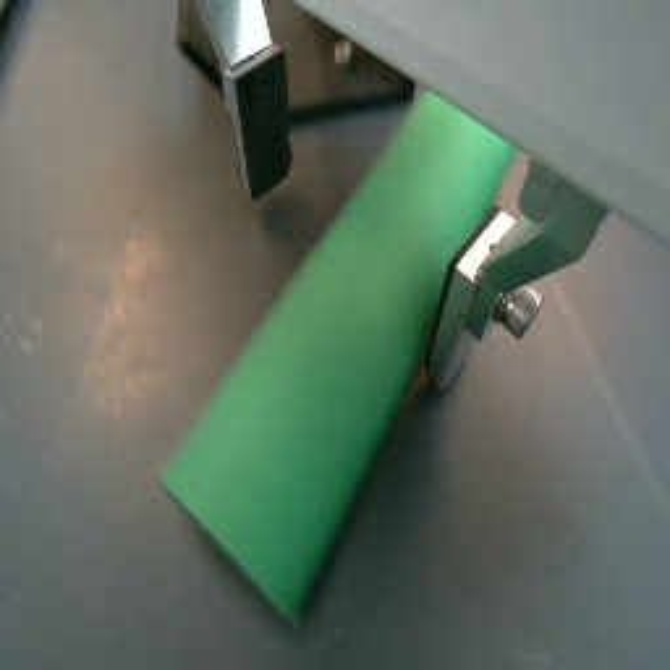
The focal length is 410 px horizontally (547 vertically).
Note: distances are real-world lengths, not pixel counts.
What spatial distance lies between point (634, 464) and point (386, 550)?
0.252 feet

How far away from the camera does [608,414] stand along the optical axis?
0.127 meters

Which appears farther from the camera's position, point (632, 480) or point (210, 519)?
point (632, 480)

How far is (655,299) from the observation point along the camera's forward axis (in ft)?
0.477

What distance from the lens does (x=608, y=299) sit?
0.146 metres

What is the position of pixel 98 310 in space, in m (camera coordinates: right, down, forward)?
(-0.087, -0.007, 0.155)

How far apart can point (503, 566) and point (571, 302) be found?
0.078 metres

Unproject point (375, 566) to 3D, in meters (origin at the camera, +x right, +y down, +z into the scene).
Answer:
(0.013, 0.048, 0.111)

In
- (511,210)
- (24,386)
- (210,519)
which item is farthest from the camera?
(511,210)

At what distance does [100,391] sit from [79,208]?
0.255ft

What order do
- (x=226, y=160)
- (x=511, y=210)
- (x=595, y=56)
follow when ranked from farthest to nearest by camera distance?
(x=226, y=160) > (x=511, y=210) > (x=595, y=56)

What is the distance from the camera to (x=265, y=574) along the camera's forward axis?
8.7 cm

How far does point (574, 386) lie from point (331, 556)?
0.088 m

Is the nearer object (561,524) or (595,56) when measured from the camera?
(595,56)

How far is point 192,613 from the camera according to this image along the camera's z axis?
108mm

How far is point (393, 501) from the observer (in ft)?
0.389

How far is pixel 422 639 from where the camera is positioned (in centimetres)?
10.3

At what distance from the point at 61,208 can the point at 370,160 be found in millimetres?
140

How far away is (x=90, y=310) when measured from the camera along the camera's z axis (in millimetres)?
155

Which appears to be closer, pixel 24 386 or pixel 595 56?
pixel 595 56

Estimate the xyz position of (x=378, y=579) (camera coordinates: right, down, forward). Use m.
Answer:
(0.014, 0.050, 0.110)

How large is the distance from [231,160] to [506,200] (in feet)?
0.402

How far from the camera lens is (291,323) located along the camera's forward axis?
4.36 inches
